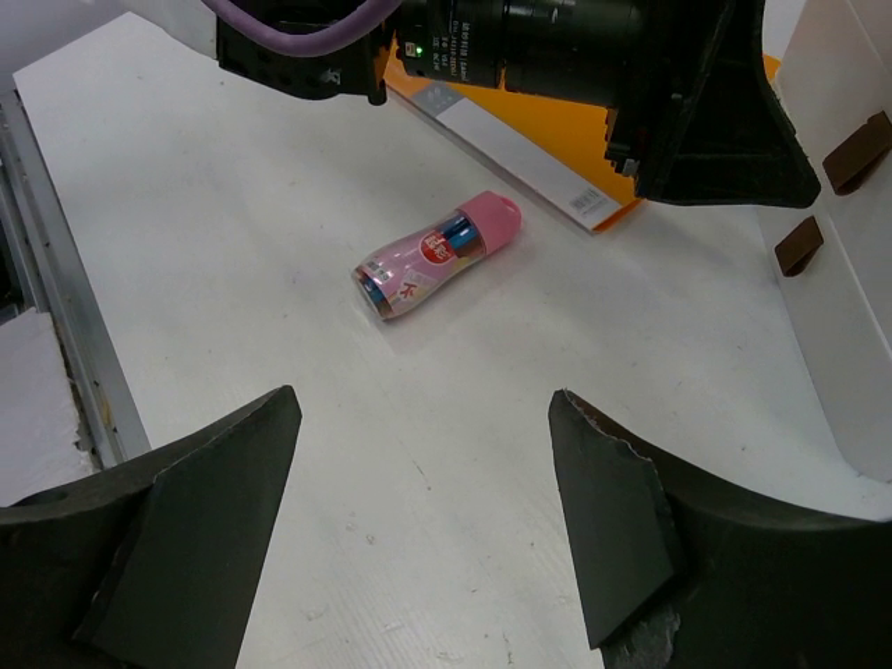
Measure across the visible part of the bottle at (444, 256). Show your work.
Physical size ≈ 3.8 cm
Edge pixels: (426, 229), (455, 273)
Size in the image = √((455 - 426)² + (273 - 229)²) = 53 px
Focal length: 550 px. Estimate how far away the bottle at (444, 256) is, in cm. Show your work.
Depth = focal length × physical size / size in the image = 550 × 3.8 / 53 = 39.4 cm
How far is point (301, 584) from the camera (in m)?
0.34
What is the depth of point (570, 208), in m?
0.42
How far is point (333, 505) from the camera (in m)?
0.36
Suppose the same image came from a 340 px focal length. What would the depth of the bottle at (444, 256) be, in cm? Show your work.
Depth = focal length × physical size / size in the image = 340 × 3.8 / 53 = 24.4 cm
